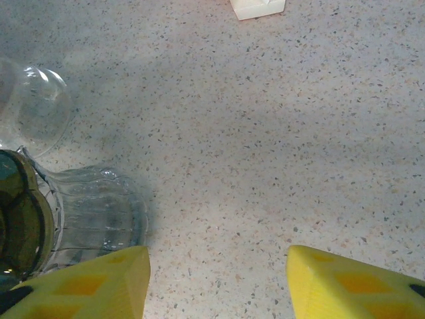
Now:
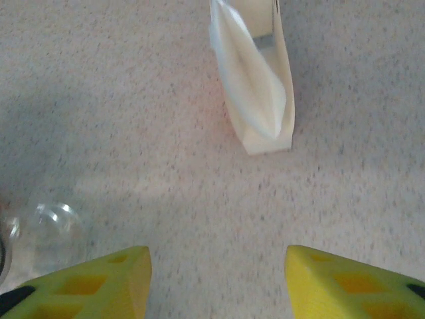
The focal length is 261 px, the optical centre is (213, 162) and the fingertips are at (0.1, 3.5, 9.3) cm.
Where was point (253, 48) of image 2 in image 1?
out of view
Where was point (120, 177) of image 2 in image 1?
[109, 48]
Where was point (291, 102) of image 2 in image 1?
out of view
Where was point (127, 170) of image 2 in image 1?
[116, 41]
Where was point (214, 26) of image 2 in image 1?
out of view
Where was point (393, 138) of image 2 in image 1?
out of view
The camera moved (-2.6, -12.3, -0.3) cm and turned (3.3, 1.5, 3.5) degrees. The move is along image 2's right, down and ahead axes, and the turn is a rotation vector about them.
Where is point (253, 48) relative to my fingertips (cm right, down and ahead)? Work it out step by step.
Same point in image 1: out of view, so can't triangulate
Depth by eye ≈ 19.9 cm
Right of the camera = (x − centre x) × depth / focal length = (253 − 213) × 19.9 / 261 = 3.0 cm
Down from the camera = (y − centre y) × depth / focal length = (48 − 162) × 19.9 / 261 = -8.7 cm
From the fingertips = (right, down, depth) − fingertips = (3.0, -8.7, 19.9) − (0.1, 3.5, 9.3) = (2.9, -12.2, 10.6) cm
Would the fingertips close on that exact spot? no
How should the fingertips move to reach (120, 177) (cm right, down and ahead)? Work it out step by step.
Same point in image 1: (109, 48)
Lens distortion: small
With the camera's turn undone = (109, 48) rotated by (-3.3, -1.5, -3.5) degrees = (97, 71)
Parallax in y = 71 − 177 = -106 px
Pixels from centre = 71 − 162 = -91 px
Depth = (focal length × move down − pixels from centre × move ahead) / parallax = (261 × (-12.3) − (-91) × (-0.3)) / (-106) = (-3210.3 − 27.3) / (-106) = -3237.6 / (-106) = 30.5 cm
Right of the camera = (x − centre x) × depth / focal length = (120 − 213) × 30.5 / 261 = -10.9 cm
Down from the camera = (y − centre y) × depth / focal length = (177 − 162) × 30.5 / 261 = 1.8 cm
From the fingertips = (right, down, depth) − fingertips = (-10.9, 1.8, 30.5) − (0.1, 3.5, 9.3) = (-11.0, -1.7, 21.2) cm
Would the fingertips close on that exact spot? no
